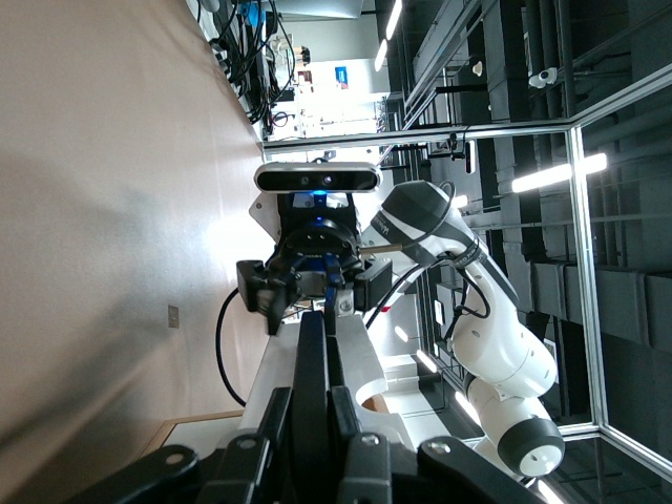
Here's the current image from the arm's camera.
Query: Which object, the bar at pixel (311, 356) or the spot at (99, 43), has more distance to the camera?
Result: spot at (99, 43)
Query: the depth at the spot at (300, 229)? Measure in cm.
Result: 32.1
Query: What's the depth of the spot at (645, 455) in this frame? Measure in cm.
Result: 132.0
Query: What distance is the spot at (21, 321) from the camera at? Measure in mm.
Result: 216
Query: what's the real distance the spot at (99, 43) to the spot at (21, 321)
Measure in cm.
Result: 24.2
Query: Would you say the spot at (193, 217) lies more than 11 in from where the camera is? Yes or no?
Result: Yes
